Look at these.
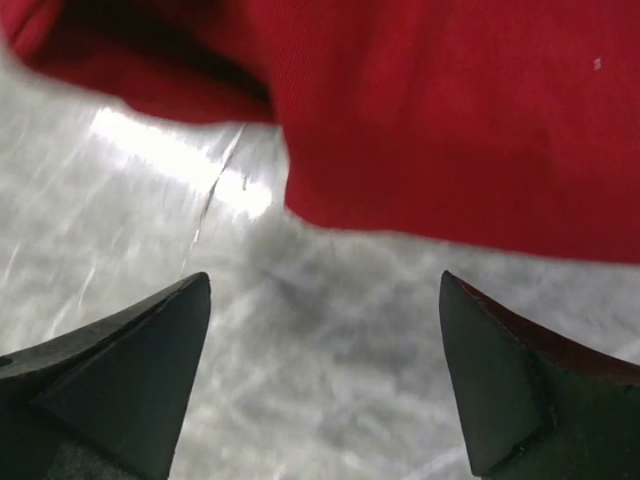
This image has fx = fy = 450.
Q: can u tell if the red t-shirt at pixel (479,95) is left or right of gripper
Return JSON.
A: {"answer": "right"}
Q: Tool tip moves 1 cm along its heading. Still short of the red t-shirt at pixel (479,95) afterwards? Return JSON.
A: {"answer": true}
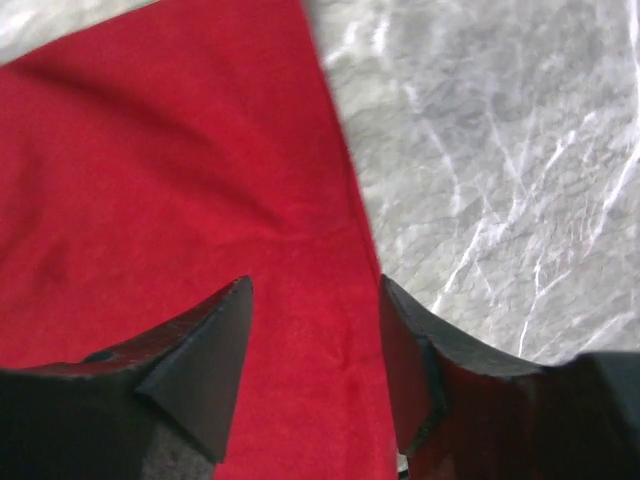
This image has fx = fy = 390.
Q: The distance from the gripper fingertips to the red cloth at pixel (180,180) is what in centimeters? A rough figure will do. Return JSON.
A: {"answer_cm": 11}
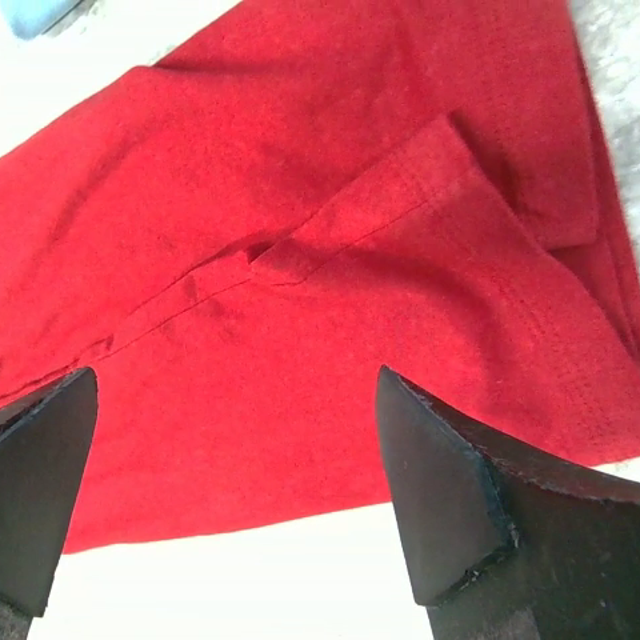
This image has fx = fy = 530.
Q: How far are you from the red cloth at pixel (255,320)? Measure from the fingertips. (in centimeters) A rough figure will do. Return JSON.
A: {"answer_cm": 9}
